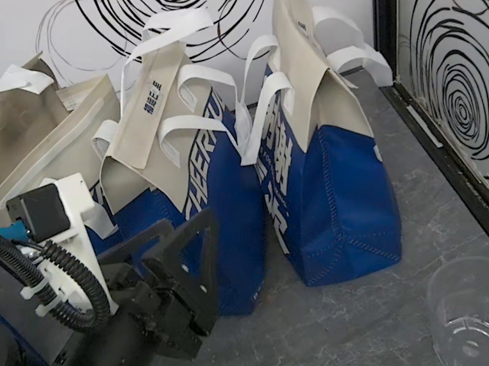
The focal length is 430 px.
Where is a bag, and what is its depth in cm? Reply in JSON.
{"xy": [314, 151], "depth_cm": 39.5}
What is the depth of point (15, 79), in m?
0.427
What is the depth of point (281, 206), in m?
0.473
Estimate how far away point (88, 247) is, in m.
0.283
